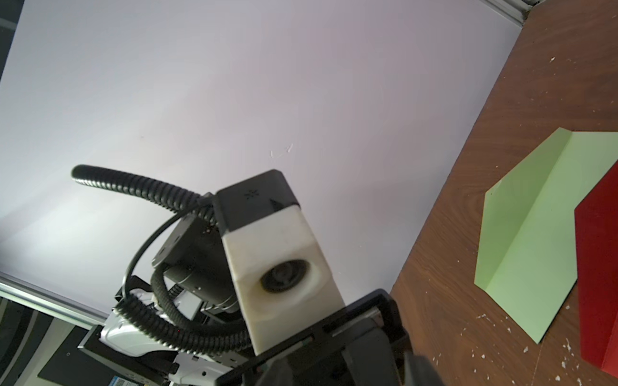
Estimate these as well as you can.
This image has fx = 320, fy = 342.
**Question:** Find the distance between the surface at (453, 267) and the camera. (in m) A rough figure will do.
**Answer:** approximately 0.57 m

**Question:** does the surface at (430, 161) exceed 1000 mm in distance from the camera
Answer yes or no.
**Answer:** no

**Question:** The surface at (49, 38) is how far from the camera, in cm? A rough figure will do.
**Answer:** approximately 68 cm

